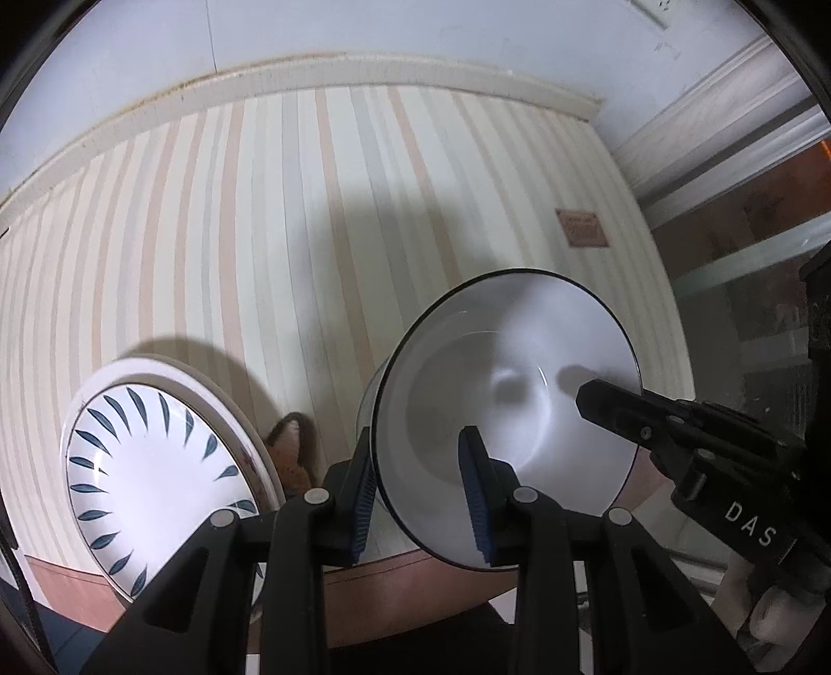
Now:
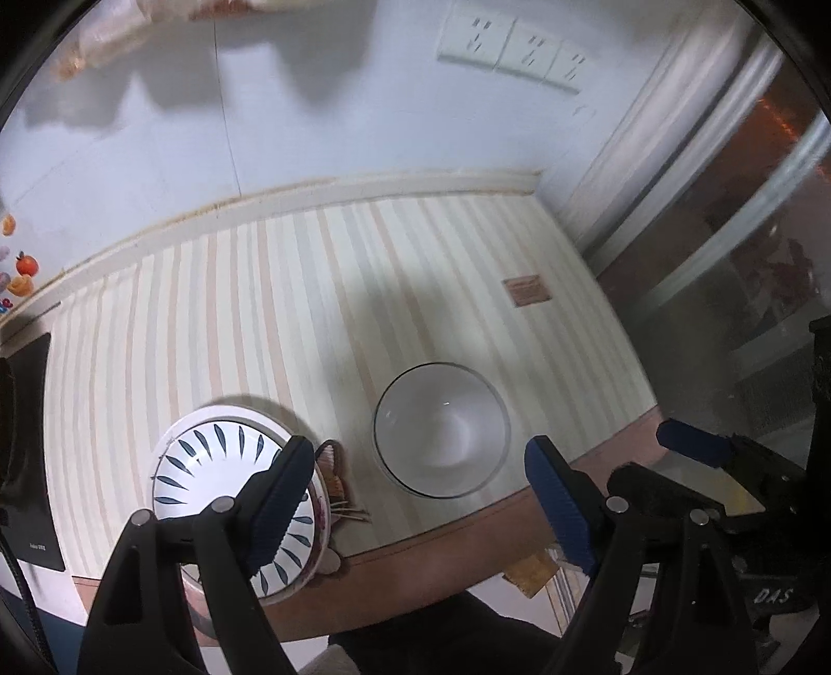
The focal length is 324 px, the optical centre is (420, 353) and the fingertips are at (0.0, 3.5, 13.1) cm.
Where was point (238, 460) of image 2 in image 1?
[164, 440]
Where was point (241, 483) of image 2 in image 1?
[169, 473]
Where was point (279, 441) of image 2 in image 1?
[212, 420]
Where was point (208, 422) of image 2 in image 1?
[121, 384]
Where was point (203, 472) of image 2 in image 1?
[123, 452]
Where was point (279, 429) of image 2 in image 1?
[214, 400]
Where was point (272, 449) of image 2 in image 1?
[205, 433]
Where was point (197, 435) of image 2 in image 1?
[111, 403]
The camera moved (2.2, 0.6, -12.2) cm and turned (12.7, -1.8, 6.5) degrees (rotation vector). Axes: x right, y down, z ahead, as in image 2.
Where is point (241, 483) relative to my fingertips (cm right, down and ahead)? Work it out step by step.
Match in image 1: (169, 473)
Lens distortion: too large to triangulate
Depth ≈ 26.3 cm
Right of the camera ≈ -17.6 cm
Down from the camera ≈ 12.7 cm
Offset = (right, down, depth) − fingertips = (-17.6, 12.7, 26.3) − (0.0, 3.5, 13.1) = (-17.6, 9.2, 13.2) cm
Would the fingertips close on that exact spot? no
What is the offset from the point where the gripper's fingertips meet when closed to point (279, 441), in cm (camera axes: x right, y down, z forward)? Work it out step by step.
Match in image 1: (212, 420)
Lens distortion: large, but it mostly cancels out here
With the camera's turn undone = (212, 420) rotated by (-12.7, 1.8, -6.5) degrees = (223, 522)
Disparity in y = 522 − 441 = 81 px
Pixels from centre = 522 − 353 = 169 px
Depth = (focal length × move down − pixels from centre × move ahead) / disparity = (324 × 0.6 − 169 × (-12.2)) / 81 = (194.4 − (-2061.8)) / 81 = 2256.2 / 81 = 27.9 cm
Right of the camera ≈ -13.4 cm
Down from the camera ≈ 8.3 cm
Offset = (right, down, depth) − fingertips = (-13.4, 8.3, 27.9) − (0.0, 3.5, 13.1) = (-13.4, 4.8, 14.8) cm
Would the fingertips close on that exact spot? no
